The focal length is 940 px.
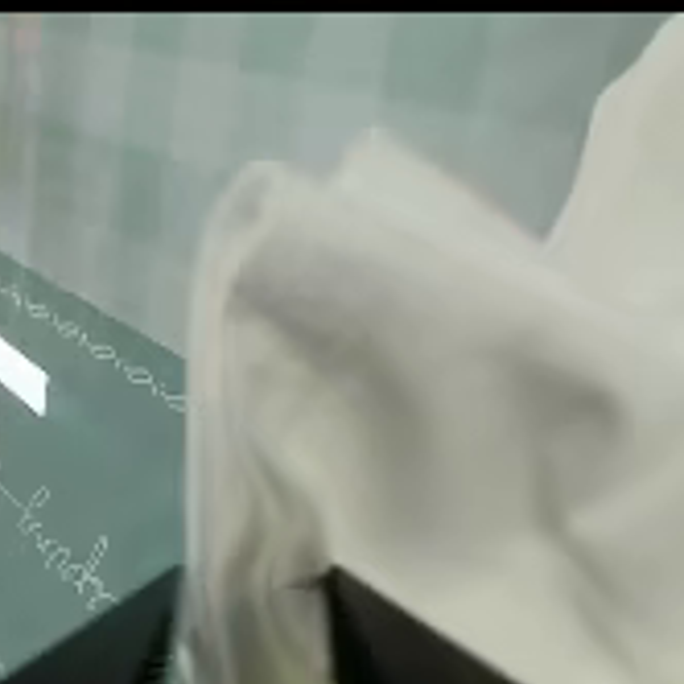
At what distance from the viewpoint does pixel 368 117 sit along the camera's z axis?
319mm

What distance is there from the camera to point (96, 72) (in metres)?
0.452

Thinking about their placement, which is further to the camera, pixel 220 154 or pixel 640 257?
pixel 220 154

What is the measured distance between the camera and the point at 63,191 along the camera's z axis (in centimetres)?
48.5

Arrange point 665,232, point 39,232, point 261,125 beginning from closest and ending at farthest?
point 665,232 < point 261,125 < point 39,232

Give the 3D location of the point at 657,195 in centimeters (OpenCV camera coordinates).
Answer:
(7.8, -3.6, 25.0)

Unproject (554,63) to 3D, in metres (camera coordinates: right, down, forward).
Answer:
(0.056, -0.075, 0.269)

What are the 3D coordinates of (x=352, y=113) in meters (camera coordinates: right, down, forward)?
(0.003, -0.076, 0.325)

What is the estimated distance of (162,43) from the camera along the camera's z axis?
1.340 feet

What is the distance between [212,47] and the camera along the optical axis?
0.383m

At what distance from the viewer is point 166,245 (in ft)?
1.356

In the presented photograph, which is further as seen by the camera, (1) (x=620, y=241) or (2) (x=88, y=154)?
(2) (x=88, y=154)

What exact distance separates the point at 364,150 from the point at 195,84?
0.108m

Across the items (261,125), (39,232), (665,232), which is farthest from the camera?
(39,232)

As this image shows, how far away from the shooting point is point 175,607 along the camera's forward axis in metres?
0.168

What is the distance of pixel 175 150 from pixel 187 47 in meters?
0.042

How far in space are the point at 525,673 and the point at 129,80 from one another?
12.07 inches

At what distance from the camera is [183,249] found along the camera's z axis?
0.404 meters

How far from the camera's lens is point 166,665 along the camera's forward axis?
16.5 centimetres

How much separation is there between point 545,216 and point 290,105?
0.389 feet

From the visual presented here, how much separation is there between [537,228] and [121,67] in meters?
0.244
